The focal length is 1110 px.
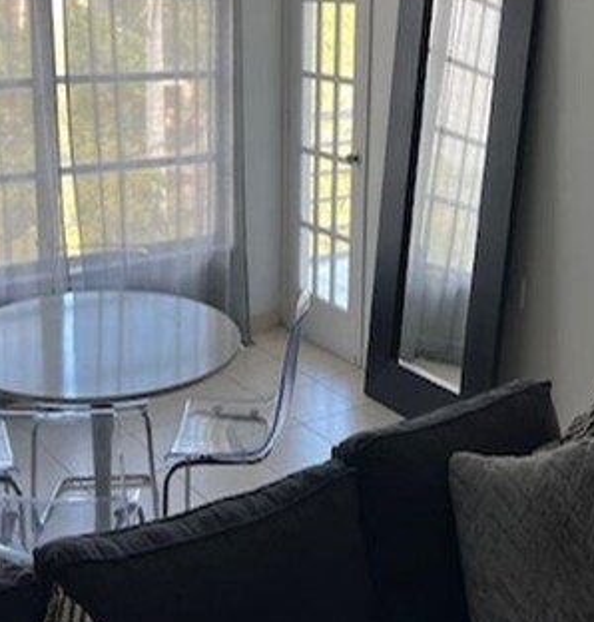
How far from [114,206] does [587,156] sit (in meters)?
2.06

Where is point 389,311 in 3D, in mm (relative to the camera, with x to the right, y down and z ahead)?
(389, 5, 4679)

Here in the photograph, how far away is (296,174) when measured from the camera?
5.42 meters

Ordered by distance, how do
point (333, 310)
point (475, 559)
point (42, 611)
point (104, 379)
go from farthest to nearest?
point (333, 310)
point (104, 379)
point (475, 559)
point (42, 611)

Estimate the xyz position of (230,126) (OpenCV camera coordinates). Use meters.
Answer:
(-0.31, -0.85, 5.13)

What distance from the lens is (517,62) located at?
157 inches

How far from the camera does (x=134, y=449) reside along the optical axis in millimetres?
4338

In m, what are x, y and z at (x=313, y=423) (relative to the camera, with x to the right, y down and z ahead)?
(0.07, 0.47, 4.59)

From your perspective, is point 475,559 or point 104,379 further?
point 104,379

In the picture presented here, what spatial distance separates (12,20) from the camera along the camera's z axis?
438 cm

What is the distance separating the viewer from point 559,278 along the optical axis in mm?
4046

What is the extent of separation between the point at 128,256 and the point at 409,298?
1.28m

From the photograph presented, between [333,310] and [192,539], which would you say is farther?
[333,310]

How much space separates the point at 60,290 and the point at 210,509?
2860mm

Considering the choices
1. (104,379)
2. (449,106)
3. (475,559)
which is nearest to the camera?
(475,559)

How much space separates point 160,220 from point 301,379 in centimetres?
96

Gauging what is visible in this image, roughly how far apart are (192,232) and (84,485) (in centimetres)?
163

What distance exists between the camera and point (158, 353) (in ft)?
10.9

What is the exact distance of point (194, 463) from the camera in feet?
10.6

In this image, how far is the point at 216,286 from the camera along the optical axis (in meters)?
5.30

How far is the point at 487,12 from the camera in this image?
413 cm

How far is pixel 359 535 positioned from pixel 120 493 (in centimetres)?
171

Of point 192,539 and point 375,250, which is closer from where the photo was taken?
point 192,539
